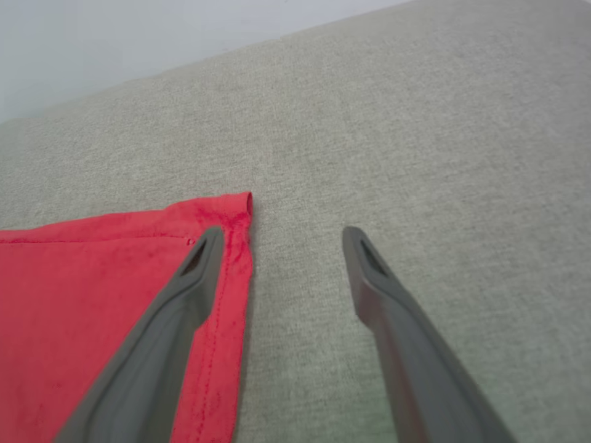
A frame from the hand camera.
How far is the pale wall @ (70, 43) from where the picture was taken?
The camera is 41.8cm from the pale wall @ (70, 43).
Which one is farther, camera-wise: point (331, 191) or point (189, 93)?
Probably point (189, 93).
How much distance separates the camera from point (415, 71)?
Around 21.7cm.
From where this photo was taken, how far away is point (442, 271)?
The camera is 13.4cm from point (442, 271).
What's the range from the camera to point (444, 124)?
I'd say 18.1cm.
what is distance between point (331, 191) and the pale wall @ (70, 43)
Roughly 50.2cm in a straight line.
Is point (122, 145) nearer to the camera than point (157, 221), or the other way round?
The closer one is point (157, 221).
